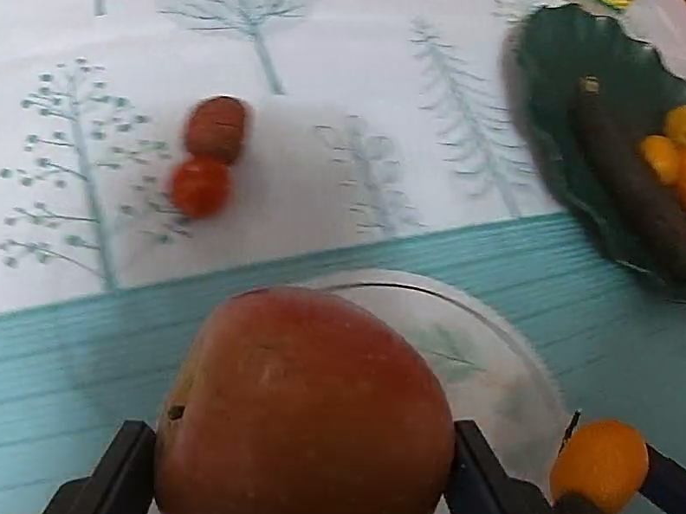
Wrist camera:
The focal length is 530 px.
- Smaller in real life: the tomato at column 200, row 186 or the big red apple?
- The tomato.
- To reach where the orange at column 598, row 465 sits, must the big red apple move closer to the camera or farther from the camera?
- Farther.
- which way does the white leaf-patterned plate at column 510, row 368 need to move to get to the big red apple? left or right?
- Left.
